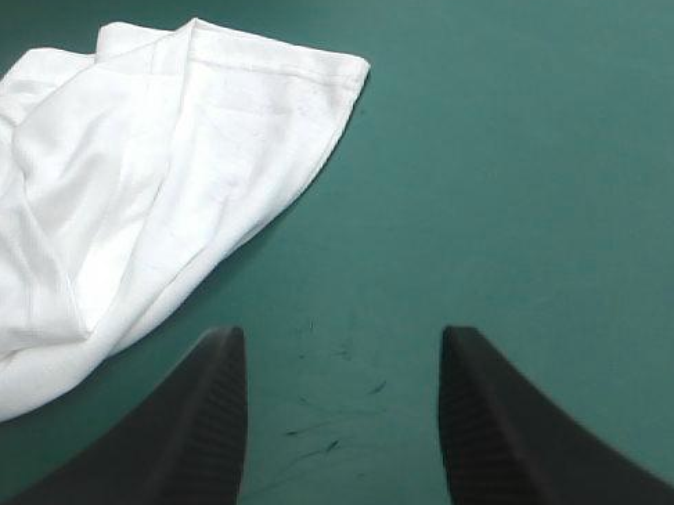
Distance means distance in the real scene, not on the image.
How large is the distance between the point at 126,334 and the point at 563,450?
0.29 meters

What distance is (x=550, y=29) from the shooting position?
1.327 ft

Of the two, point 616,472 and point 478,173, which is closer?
point 616,472

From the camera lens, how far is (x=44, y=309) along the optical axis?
0.34 metres

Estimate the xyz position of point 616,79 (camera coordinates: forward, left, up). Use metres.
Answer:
(0.386, -0.159, 0.099)

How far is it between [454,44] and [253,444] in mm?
253

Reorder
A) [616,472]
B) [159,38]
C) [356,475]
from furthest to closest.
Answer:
1. [159,38]
2. [356,475]
3. [616,472]

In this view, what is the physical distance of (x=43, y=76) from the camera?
1.336ft

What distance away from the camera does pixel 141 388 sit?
33.0 cm

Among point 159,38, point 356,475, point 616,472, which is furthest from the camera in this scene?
point 159,38

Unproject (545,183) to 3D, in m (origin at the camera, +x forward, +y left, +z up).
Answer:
(0.363, -0.111, 0.037)

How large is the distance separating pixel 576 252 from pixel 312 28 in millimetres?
207

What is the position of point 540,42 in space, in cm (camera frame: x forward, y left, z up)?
(40.1, -12.1, 12.5)

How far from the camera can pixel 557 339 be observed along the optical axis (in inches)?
12.93

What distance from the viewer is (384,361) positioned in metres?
0.33

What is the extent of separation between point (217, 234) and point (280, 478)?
0.12 metres

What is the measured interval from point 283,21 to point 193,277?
17.8cm

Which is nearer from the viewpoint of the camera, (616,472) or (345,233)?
(616,472)

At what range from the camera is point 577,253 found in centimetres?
34.5

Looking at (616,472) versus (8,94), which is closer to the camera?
(616,472)

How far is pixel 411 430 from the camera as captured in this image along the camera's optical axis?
0.32 m

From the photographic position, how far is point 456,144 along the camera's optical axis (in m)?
0.38

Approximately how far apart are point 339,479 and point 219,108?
8.28 inches
